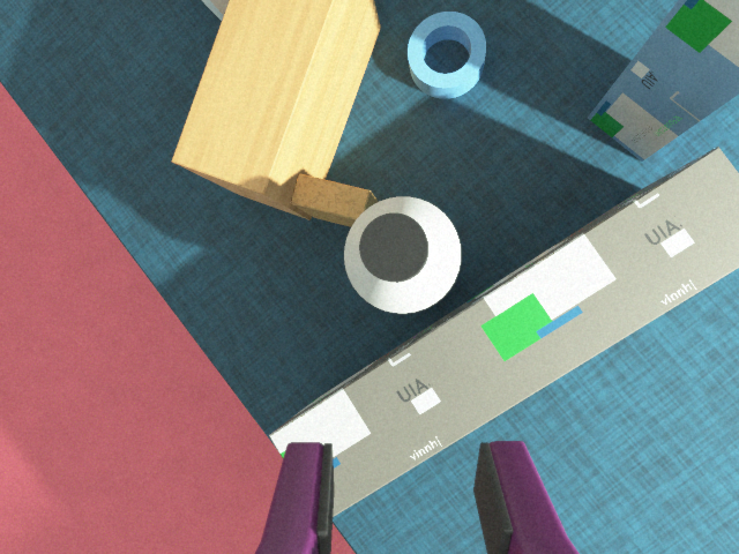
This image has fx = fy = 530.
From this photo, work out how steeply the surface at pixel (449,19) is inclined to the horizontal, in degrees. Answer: 0°
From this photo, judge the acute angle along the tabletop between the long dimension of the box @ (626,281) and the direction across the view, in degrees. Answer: 33°
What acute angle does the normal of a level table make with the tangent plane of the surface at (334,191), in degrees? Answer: 90°
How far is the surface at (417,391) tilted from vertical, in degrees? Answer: 90°
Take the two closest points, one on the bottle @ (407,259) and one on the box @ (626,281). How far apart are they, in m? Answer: 0.01 m
